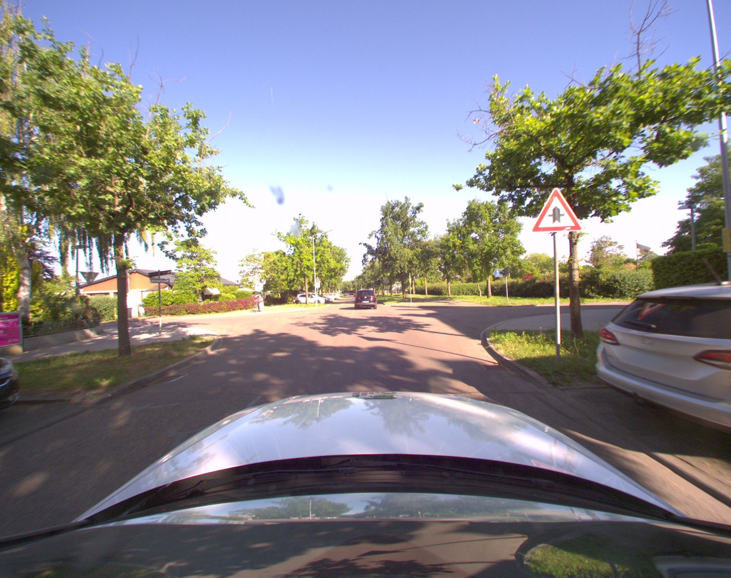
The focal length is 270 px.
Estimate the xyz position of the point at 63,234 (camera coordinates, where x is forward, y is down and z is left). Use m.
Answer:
(9.79, -1.85, 10.97)

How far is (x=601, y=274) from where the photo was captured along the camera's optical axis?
68.7 ft

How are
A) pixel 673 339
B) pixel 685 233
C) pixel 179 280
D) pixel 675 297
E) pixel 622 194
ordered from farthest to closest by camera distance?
1. pixel 179 280
2. pixel 685 233
3. pixel 622 194
4. pixel 675 297
5. pixel 673 339

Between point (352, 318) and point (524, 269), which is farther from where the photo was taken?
point (524, 269)

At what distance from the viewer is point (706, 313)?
2.44 meters

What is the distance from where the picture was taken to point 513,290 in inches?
1432

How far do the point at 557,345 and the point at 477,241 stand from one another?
2284cm

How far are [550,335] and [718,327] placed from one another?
430cm

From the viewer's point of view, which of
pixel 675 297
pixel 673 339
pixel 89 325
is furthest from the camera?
pixel 89 325

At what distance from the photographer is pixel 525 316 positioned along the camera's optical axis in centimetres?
1303

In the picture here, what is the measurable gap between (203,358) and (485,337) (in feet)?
25.6

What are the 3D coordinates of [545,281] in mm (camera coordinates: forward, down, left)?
(27722, -617, -17728)

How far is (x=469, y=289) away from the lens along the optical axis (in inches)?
1918

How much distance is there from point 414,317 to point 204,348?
9088 mm

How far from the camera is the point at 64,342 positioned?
32.5ft

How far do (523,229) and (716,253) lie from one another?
2057 cm

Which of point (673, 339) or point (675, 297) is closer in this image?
point (673, 339)

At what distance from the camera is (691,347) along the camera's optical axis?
239cm

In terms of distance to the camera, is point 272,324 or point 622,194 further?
point 272,324

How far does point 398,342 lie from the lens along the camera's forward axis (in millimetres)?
7569

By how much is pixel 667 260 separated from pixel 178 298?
32.6 m

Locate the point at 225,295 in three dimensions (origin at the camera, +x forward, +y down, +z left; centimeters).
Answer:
(3070, 91, 1633)

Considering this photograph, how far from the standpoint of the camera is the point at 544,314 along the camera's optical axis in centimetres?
1324
